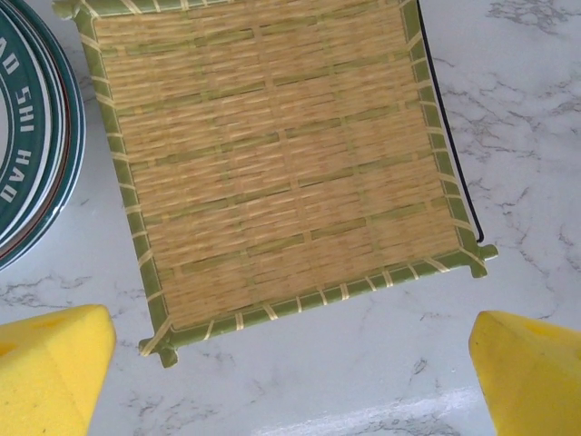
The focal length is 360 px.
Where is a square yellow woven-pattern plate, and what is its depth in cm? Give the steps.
Location: (289, 185)
Opposite edges: (120, 182), (438, 102)
Size in pixels = √((438 − 120)² + (182 − 102)²) = 328 px
Real size ≈ 21.3 cm
Depth = focal length × real size / size in pixels = 360 × 21.3 / 328 = 23.4 cm
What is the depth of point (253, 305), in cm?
22.1
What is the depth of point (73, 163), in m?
0.205
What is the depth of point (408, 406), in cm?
26.0
